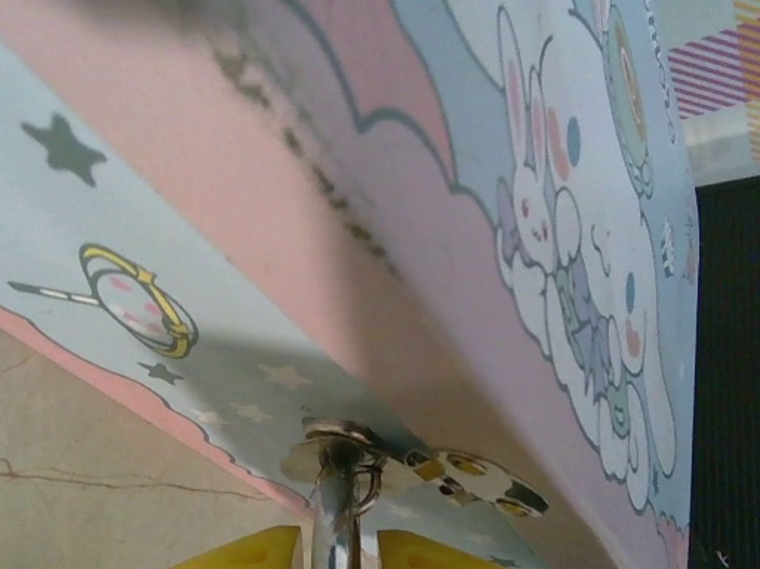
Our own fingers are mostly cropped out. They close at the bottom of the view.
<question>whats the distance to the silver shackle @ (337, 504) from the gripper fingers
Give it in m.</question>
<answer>0.020</answer>
